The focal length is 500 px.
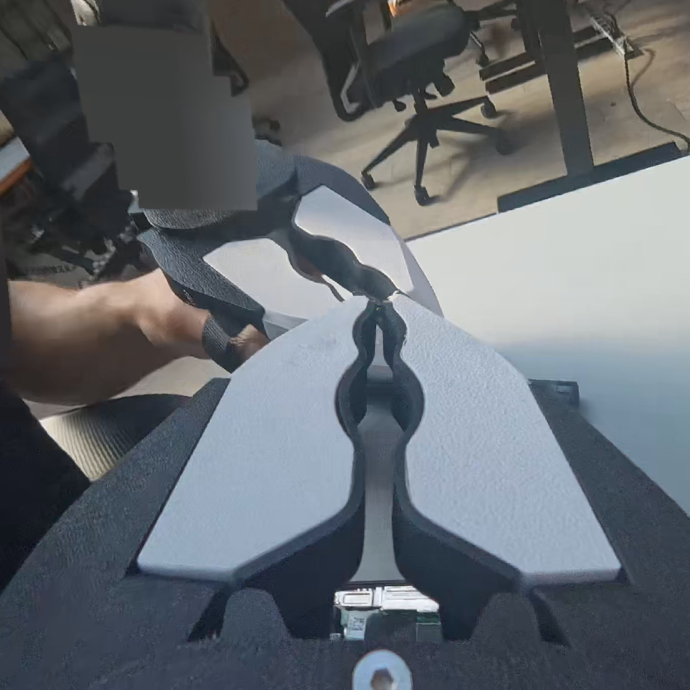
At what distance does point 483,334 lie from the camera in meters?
0.318

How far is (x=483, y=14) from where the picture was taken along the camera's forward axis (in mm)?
2725

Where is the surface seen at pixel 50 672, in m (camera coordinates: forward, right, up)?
(0.057, -0.031, -0.035)

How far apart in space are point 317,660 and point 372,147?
2.674 metres

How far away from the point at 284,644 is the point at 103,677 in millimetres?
19

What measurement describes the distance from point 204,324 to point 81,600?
0.764ft

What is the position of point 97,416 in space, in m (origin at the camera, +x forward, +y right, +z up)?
(0.464, -0.216, -0.062)

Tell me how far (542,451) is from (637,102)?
85.69 inches

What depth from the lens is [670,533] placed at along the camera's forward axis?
2.61 inches

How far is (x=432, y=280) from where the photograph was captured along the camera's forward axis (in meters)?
0.380

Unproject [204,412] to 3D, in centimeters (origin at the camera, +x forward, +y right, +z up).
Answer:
(9.0, -2.4, -1.2)

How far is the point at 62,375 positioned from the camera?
1.323 ft

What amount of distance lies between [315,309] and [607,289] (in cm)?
20.4

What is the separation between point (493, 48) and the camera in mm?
2690

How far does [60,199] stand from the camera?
2.303 m

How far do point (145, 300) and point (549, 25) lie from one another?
4.537ft

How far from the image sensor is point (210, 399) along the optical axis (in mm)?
92

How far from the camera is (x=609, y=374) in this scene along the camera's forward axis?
0.843 ft
